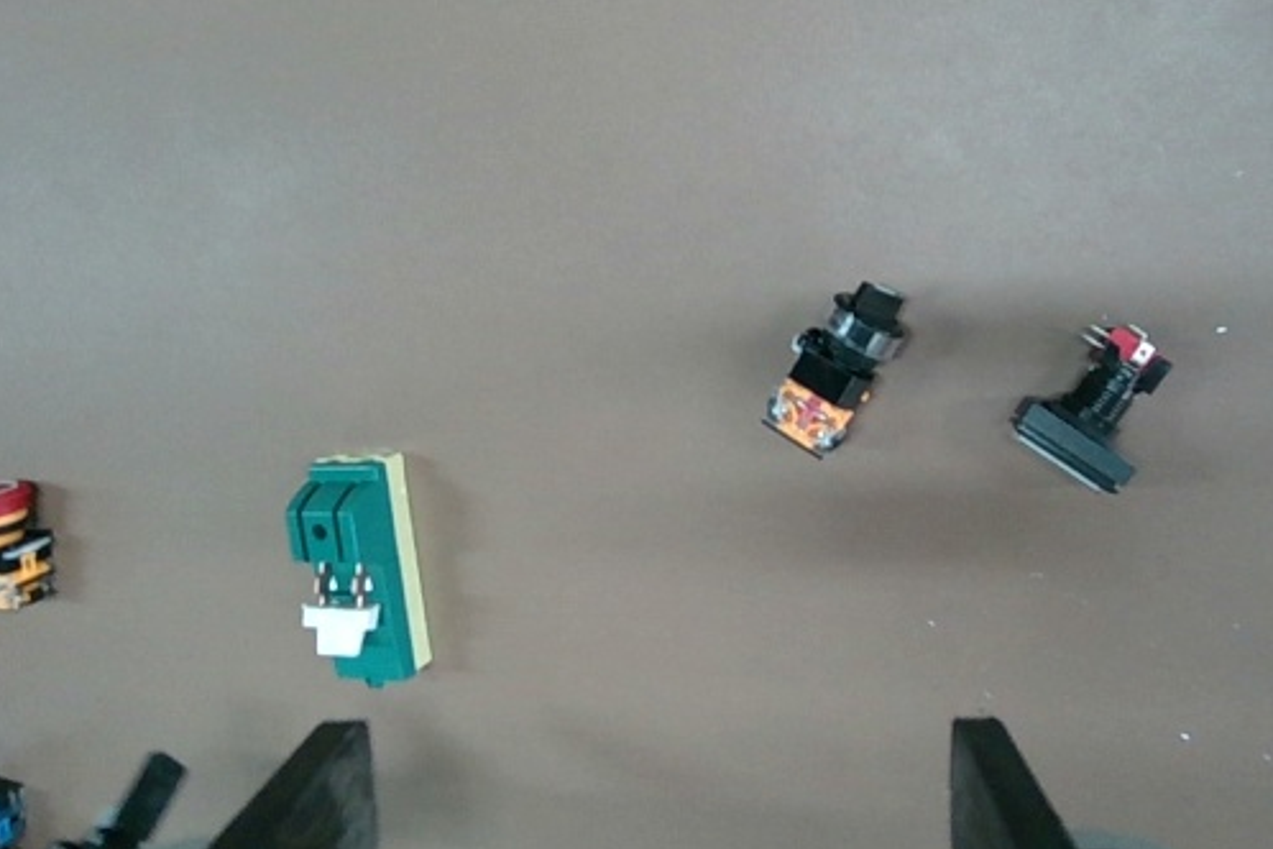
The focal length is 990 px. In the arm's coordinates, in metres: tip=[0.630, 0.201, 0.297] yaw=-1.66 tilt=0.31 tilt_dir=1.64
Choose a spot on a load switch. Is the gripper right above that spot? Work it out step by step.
Load switch: at (356, 558)
Spot straight below the gripper: (901, 418)
Offset right in the image ~ -0.262 m
Offset up in the image ~ -0.074 m
Image right, in the arm's axes = (cos(yaw), sin(yaw)) = (cos(-1.66), sin(-1.66)) = (-0.089, -0.996)
Image up, in the arm's axes = (-sin(yaw), cos(yaw)) = (0.996, -0.089)
Move = offset right * image right + offset up * image up = -0.262 * (-0.089, -0.996) + (-0.074) * (0.996, -0.089) = (-0.050, 0.268) m
New position = tip + move = (0.630, 0.201) + (-0.050, 0.268) = (0.580, 0.469) m
Distance to move = sqrt((-0.050)**2 + 0.268**2) = 0.273 m
Lined up (within 0.02 m)? 0.273 >= 0.02, so no
